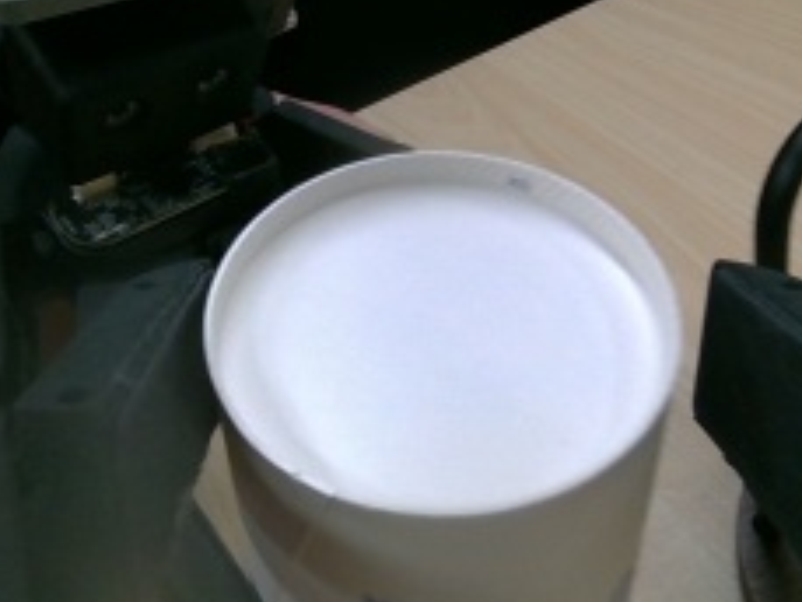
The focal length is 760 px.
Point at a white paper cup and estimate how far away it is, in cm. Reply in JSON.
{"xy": [446, 316], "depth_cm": 8.6}
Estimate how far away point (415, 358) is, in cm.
8.2
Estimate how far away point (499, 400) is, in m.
0.078
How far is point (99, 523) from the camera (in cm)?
6.6
